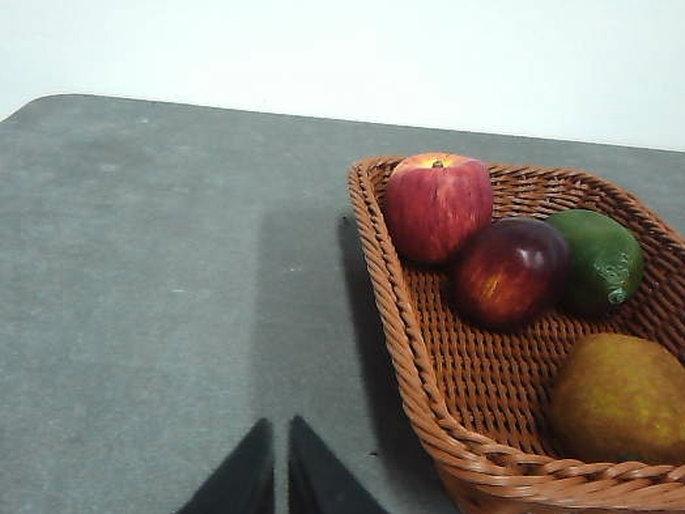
Input: Align with the wicker basket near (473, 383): left or right? Answer in a sentence.
Output: Relative to the gripper, the wicker basket is on the right.
Input: If the end effector travels 8cm straight along where it's pointed, does it stop short of the wicker basket?
Output: yes
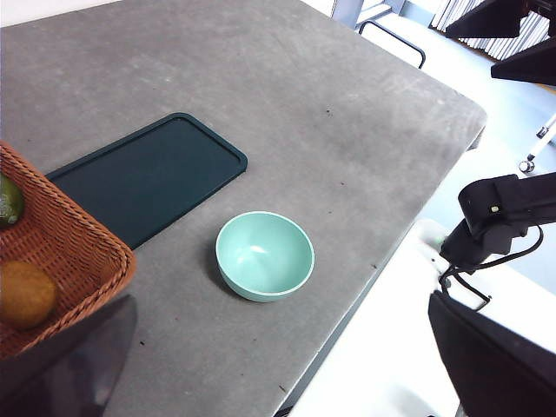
Input: Align with the brown wicker basket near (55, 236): left or right? Answer in a sentence.
Output: Relative to the gripper, the brown wicker basket is on the left.
Input: If the end effector travels 70cm straight along where it's pointed, does it stop short of the brown wicker basket?
Output: no
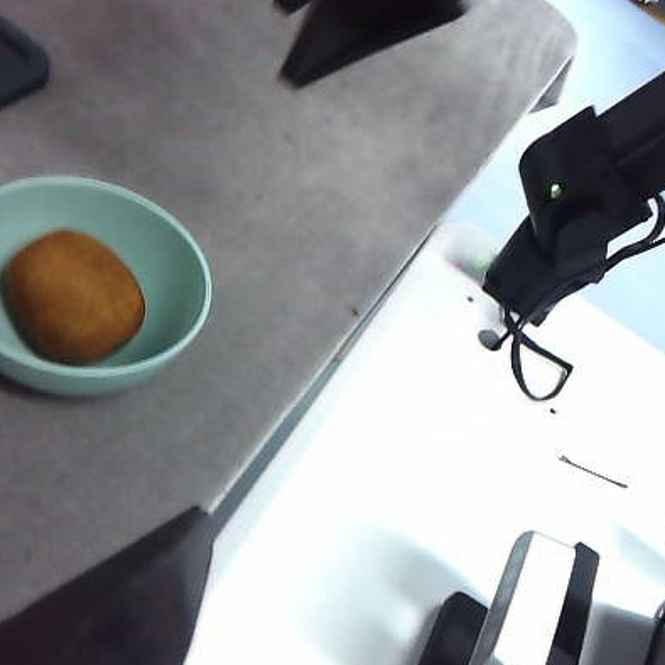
Input: Align with the mint-green bowl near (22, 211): left or right? Answer in a sentence.
Output: Relative to the gripper, the mint-green bowl is on the left.
Input: If the end effector travels 60cm straight along where it's pointed, does it stop short of the mint-green bowl?
Output: no
